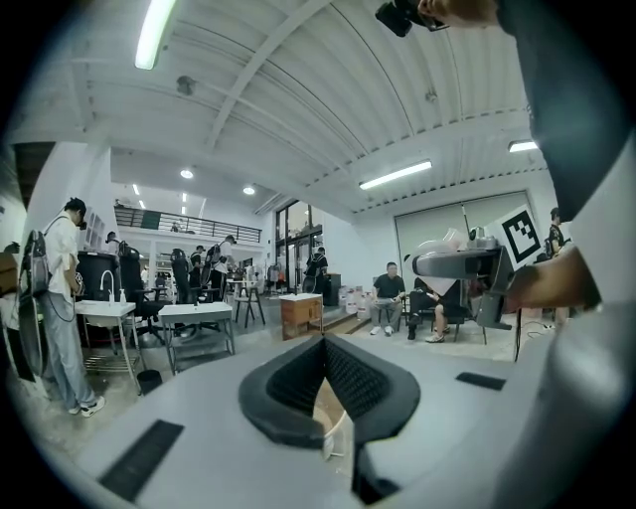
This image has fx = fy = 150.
1. From where this photo was taken, how far away is the spot at pixel (327, 327) in cm? A rough figure will do.
Roughly 249 cm
2. Of the spot at pixel (349, 139) and the spot at pixel (253, 308), is the latter farther from the camera? (yes/no)
Yes
3. What's the as-the-crow-flies distance from the spot at pixel (389, 217) to the spot at pixel (375, 309) in cm? A rough figure will do.
Roughly 243 cm
